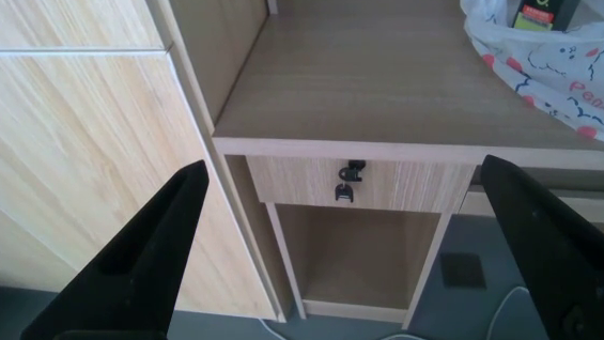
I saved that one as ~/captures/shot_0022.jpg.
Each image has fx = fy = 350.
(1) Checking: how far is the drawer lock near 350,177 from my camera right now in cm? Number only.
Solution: 41.8
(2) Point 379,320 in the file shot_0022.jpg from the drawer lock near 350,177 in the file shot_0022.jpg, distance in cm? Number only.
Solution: 61.0
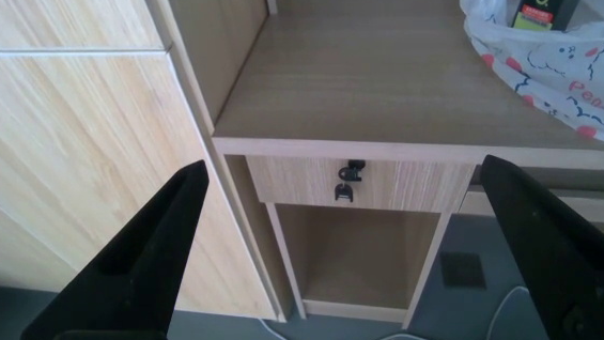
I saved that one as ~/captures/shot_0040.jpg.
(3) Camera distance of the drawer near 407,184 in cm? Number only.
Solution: 43.5
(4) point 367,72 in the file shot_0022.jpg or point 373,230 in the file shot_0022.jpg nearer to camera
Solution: point 367,72 in the file shot_0022.jpg
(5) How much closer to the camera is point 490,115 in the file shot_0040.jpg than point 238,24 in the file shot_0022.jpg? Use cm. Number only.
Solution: 8.0
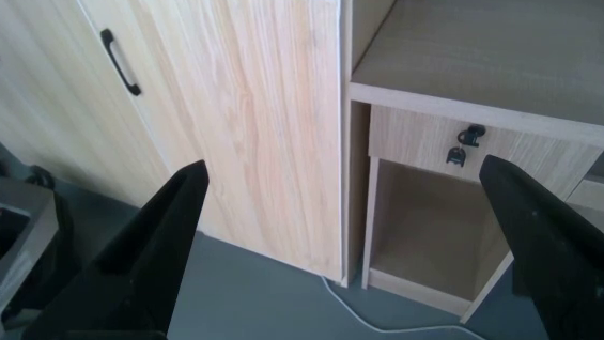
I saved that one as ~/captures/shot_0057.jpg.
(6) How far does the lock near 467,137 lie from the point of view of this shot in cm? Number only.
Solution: 43.3
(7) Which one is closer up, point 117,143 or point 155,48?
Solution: point 155,48
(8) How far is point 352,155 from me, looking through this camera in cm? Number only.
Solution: 56.4
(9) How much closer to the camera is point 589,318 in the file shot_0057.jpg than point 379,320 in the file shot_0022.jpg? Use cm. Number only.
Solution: 79.8
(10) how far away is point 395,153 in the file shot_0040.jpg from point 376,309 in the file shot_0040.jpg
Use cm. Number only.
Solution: 55.9
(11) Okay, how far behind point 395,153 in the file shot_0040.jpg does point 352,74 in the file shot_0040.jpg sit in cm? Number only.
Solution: 8.1
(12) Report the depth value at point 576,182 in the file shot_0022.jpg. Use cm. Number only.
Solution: 42.8
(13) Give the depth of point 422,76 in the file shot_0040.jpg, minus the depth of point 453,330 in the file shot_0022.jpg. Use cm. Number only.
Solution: -40.8
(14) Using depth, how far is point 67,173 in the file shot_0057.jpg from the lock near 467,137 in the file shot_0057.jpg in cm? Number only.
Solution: 113.5
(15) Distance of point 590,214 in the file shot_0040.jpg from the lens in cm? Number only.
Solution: 45.3
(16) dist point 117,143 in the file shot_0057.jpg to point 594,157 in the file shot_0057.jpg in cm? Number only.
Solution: 85.3
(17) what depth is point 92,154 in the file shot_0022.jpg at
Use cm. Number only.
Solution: 45.0
